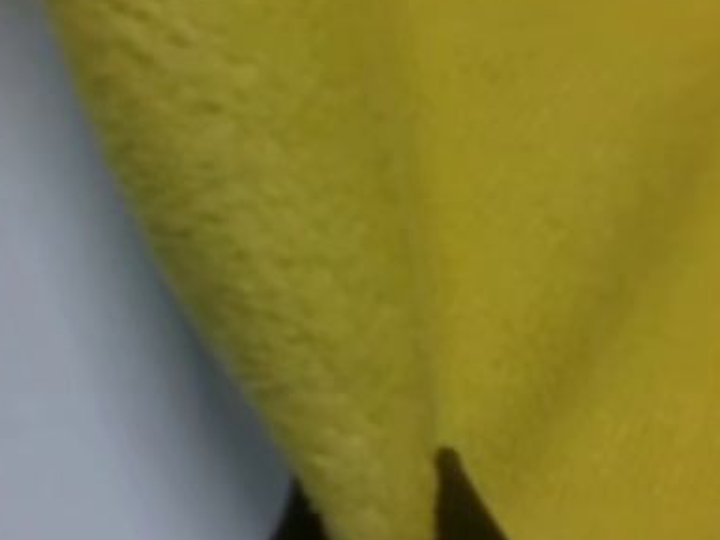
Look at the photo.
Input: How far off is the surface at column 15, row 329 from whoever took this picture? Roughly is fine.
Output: approximately 18 centimeters
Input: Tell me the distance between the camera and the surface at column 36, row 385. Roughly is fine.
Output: approximately 18 centimeters
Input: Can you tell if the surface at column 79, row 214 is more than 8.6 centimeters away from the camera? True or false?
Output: true
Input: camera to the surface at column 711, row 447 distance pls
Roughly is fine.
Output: approximately 17 centimeters
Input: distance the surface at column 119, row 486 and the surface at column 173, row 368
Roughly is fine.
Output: approximately 2 centimeters
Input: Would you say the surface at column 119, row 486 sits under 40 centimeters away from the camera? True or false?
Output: true
